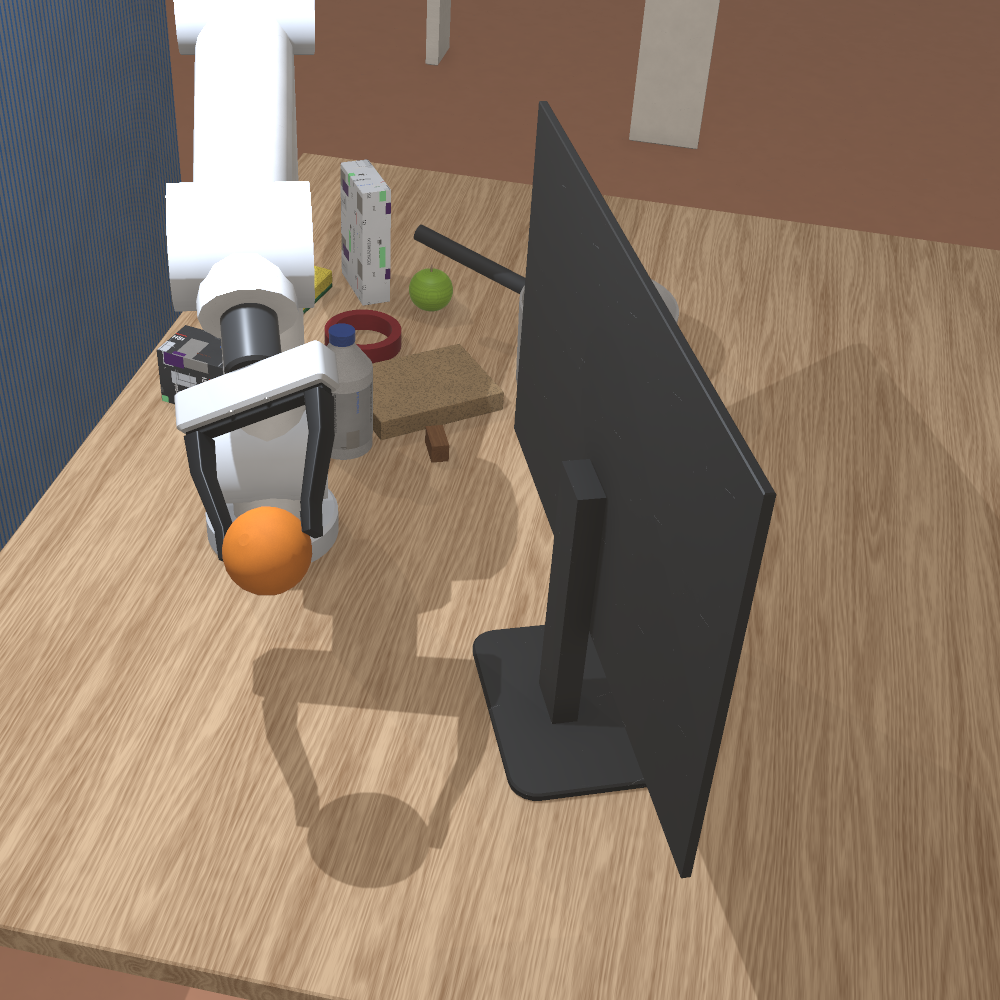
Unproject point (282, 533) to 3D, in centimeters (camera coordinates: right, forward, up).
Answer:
(-16.4, 106.4, -2.5)

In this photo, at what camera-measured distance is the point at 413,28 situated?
4973mm

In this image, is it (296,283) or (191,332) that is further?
(191,332)

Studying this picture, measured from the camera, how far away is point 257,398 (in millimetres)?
1129

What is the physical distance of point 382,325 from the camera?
6.191 feet

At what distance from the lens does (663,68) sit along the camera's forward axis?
4.160 meters

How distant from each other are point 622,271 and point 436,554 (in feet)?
1.764

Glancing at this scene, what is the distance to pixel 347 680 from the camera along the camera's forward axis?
1383 mm

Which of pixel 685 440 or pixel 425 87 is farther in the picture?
pixel 425 87

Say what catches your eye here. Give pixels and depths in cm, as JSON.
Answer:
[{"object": "box", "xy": [365, 231], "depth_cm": 188.2}]

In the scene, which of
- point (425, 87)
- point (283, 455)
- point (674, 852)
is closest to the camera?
point (674, 852)

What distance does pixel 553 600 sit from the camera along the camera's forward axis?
129.0cm

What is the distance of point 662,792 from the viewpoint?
1096 millimetres

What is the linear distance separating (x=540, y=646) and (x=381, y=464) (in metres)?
0.357

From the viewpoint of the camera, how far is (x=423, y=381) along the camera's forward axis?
1.759m

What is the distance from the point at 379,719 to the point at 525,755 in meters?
0.146

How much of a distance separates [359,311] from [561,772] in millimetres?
819

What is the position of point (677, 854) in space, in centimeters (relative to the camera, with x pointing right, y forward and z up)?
(13.5, 107.1, -26.9)
